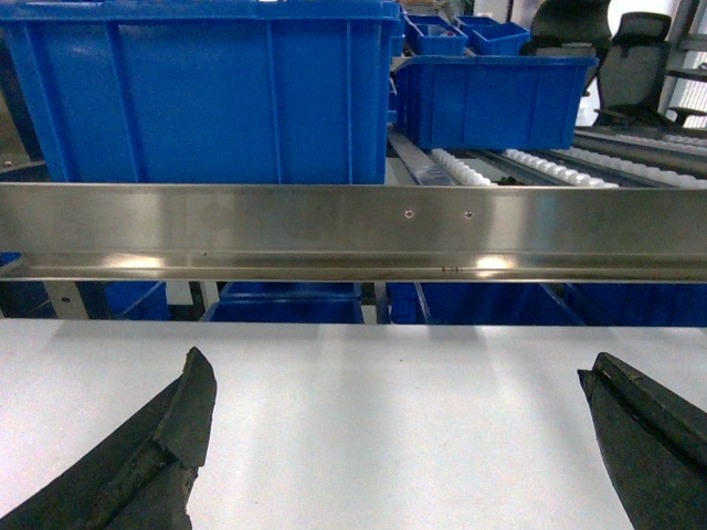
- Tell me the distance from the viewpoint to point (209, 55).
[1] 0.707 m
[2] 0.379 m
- [2]
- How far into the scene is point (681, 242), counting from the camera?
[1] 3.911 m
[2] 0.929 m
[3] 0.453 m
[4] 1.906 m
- [3]
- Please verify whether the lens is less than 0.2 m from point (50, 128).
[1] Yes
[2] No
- [2]
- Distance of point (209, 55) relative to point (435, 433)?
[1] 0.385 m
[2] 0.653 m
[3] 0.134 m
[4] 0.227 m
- [1]
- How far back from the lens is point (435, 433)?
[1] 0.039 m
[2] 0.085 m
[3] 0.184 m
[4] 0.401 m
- [4]
